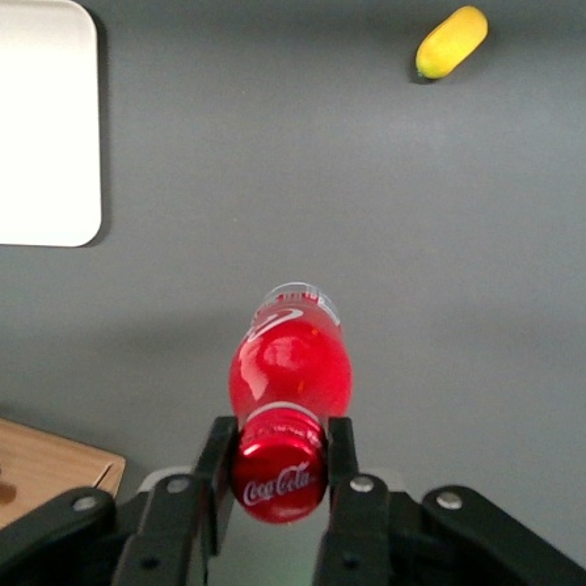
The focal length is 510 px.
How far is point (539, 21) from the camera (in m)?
0.565
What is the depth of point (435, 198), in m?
0.594
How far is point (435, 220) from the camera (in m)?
0.598
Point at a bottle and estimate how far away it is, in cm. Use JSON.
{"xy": [291, 366], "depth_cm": 17.9}
